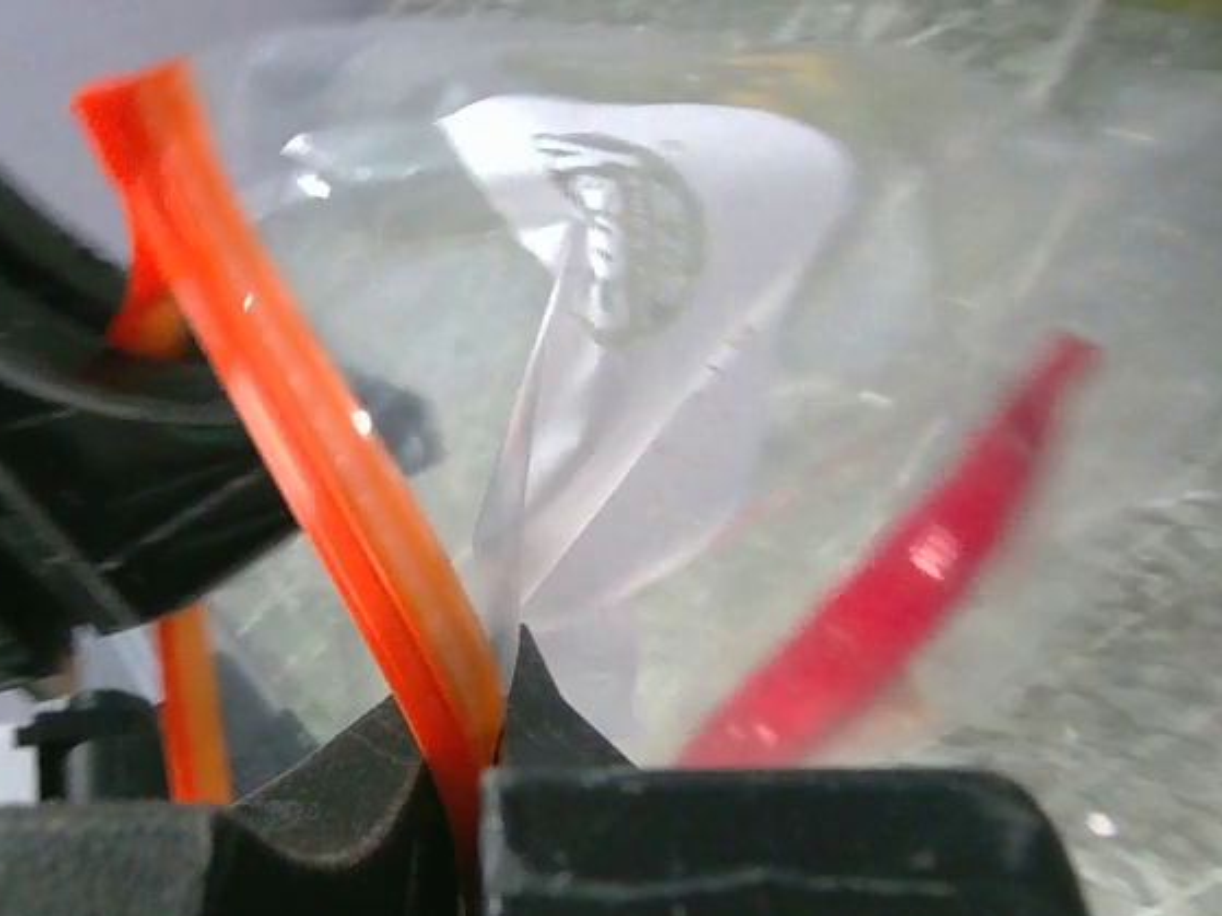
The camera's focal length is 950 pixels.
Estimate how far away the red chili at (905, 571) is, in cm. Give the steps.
True size ≈ 3.4 cm
Endpoints: (878, 546), (949, 611)
Apparent size = sqrt((949 - 878)^2 + (611 - 546)^2) = 96 px
Distance = focal length * true size / apparent size = 950 * 3.4 / 96 = 33.6 cm
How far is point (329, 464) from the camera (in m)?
0.083
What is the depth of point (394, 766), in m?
0.086
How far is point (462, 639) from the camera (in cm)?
8.9
